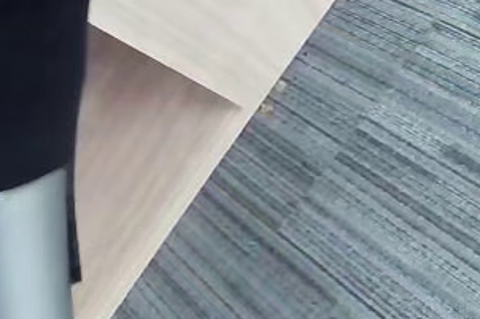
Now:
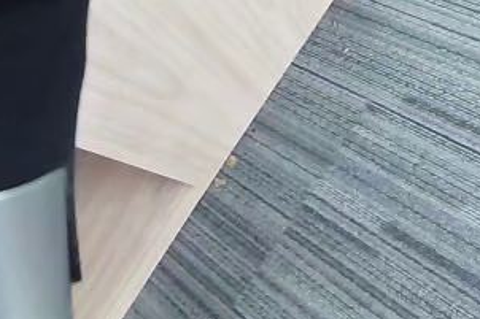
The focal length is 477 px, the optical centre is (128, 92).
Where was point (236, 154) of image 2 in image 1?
[285, 79]
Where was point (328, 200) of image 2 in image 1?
[383, 124]
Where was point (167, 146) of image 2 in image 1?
[220, 61]
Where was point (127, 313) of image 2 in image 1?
[169, 236]
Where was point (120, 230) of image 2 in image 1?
[163, 154]
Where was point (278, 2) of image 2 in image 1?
out of view
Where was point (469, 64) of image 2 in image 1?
out of view
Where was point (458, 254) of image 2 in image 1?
out of view
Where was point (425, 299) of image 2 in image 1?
out of view
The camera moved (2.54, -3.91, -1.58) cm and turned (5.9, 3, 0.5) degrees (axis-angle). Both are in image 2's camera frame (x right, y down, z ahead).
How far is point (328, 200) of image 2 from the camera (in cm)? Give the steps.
Match in image 1: (383, 124)
Lens distortion: small
With the camera's turn undone = (383, 124) rotated by (-5.9, -3, -0.5) degrees = (355, 170)
Shift in y = 170 − 200 = -30 px
Pixels from centre = 170 − 92 = 78 px
Depth = (focal length × move down − pixels from centre × move ahead) / shift = (477 × (-3.91) − 78 × (-1.58)) / (-30) = (-1865.07 − (-123.24)) / (-30) = -1741.83 / (-30) = 58.1 cm
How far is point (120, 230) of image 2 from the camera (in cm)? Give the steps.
Match in image 1: (163, 154)
Lens distortion: small
With the camera's turn undone = (163, 154) rotated by (-5.9, -3, -0.5) degrees = (139, 204)
Shift in y = 204 − 230 = -26 px
Pixels from centre = 204 − 92 = 112 px
Depth = (focal length × move down − pixels from centre × move ahead) / shift = (477 × (-3.91) − 112 × (-1.58)) / (-26) = (-1865.07 − (-176.96)) / (-26) = -1688.11 / (-26) = 64.9 cm
